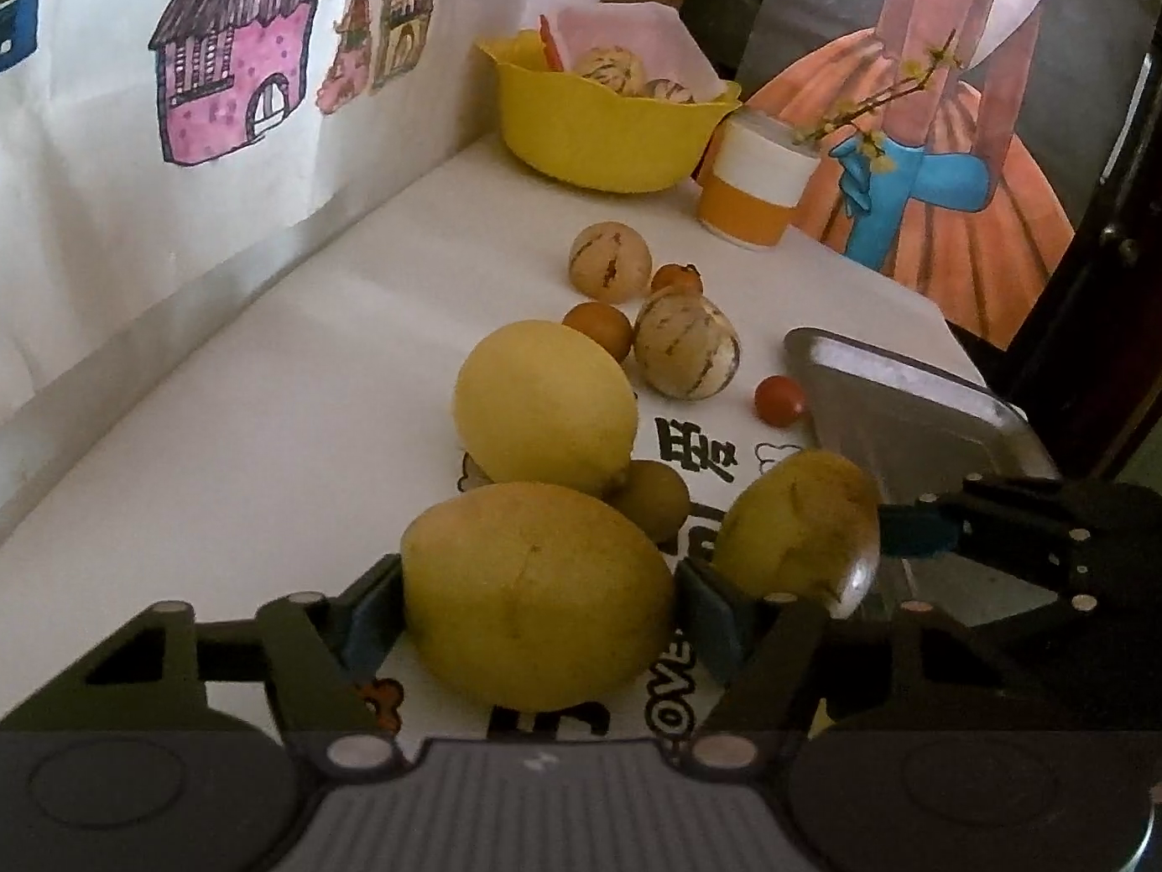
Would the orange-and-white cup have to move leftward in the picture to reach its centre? Yes.
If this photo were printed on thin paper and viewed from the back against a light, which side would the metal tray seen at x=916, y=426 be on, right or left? Left.
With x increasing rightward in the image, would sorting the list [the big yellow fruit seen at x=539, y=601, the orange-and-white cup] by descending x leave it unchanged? No.
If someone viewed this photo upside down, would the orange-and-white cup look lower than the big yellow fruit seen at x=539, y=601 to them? Yes.
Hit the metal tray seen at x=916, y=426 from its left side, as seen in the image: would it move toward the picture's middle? No.
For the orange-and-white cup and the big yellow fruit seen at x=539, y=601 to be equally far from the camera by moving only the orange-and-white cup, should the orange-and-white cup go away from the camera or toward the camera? Toward the camera.
